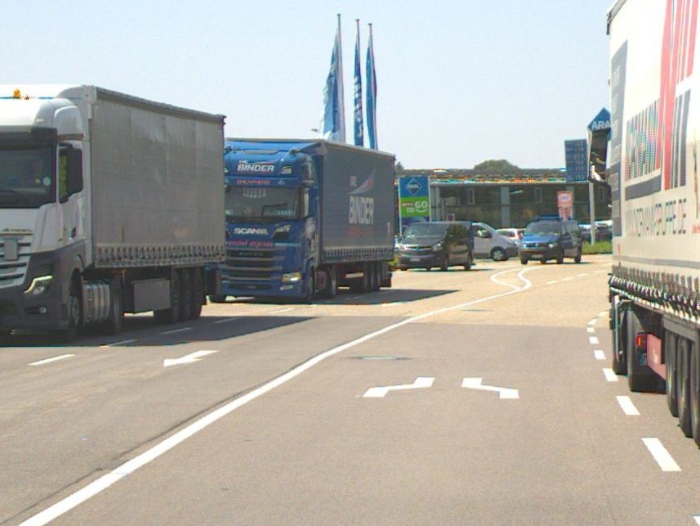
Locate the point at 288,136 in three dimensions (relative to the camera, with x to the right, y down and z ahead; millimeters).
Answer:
(-1544, -3166, 70455)

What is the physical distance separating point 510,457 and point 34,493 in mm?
4060

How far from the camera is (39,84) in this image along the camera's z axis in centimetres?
4438

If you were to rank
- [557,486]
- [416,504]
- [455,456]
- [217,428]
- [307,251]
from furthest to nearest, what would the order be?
[307,251], [217,428], [455,456], [557,486], [416,504]

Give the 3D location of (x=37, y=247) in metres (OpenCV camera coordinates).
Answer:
(-4.63, -0.23, 41.80)

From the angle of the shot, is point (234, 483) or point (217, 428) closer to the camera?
point (234, 483)

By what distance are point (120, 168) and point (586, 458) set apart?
25.7 meters

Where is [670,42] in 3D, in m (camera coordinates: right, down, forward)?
(2.73, -1.87, 23.83)

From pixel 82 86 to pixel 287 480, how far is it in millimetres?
26878

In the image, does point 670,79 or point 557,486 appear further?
point 670,79

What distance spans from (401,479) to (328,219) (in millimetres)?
50332

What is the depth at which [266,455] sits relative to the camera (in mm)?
19454

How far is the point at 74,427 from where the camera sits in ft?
73.1

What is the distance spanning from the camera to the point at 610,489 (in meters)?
17.0

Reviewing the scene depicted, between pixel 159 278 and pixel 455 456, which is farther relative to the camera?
pixel 159 278

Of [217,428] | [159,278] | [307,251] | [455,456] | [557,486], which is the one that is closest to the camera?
[557,486]

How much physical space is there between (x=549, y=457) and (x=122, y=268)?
2887 cm

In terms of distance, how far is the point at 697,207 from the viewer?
20.2 m

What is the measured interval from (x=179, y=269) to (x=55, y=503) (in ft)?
118

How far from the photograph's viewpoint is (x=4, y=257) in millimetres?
41807

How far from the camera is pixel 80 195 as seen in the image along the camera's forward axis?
4195cm

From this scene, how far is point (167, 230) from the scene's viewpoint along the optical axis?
47968 millimetres

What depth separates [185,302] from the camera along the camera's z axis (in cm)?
5022
